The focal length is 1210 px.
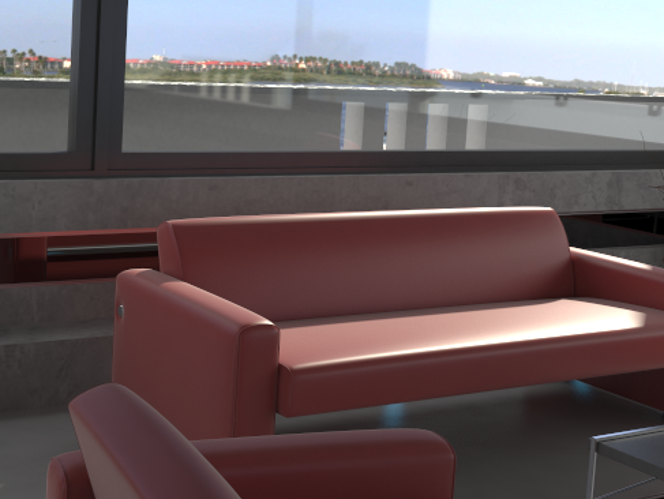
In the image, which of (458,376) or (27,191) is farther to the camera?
(27,191)

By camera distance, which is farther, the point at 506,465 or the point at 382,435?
the point at 506,465

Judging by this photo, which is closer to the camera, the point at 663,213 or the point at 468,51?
the point at 468,51

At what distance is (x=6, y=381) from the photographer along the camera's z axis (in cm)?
516

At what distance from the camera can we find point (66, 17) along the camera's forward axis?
5502 millimetres

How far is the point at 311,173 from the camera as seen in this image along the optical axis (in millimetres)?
6378

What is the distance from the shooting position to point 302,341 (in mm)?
4696

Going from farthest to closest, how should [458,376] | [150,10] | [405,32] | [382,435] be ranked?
1. [405,32]
2. [150,10]
3. [458,376]
4. [382,435]

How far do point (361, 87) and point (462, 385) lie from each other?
227cm

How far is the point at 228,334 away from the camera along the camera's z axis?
430 centimetres

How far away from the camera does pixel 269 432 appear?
439cm

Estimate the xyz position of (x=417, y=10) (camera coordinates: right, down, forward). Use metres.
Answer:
(0.47, -1.32, 6.69)

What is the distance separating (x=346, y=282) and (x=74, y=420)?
9.32ft

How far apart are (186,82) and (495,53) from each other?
2.03 metres

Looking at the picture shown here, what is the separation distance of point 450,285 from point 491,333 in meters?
0.76

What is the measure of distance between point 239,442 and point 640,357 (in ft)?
9.21

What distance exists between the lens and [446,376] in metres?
4.74

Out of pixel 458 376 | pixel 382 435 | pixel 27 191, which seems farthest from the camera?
pixel 27 191

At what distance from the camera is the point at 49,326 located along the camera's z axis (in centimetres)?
549

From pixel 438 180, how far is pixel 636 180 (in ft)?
5.17

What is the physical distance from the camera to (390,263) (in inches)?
219

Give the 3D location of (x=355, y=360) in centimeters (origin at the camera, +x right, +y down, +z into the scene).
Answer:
(8, 40, 450)

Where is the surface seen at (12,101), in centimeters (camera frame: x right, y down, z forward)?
(-147, -68, 543)
